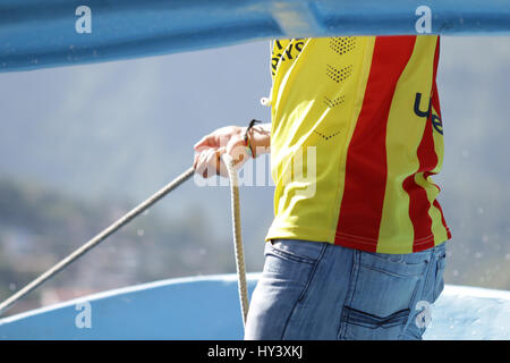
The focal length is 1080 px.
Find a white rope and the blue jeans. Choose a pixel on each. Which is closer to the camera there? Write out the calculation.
White rope: pixel (237, 235), depth ≈ 267.9 cm
Blue jeans: pixel (342, 292), depth ≈ 200.0 cm
Comparison: 200.0 < 267.9
Answer: blue jeans
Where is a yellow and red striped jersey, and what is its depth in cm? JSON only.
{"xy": [357, 142], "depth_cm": 202.9}
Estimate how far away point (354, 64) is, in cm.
204.7
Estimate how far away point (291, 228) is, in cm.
202.8
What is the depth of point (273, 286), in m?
2.018
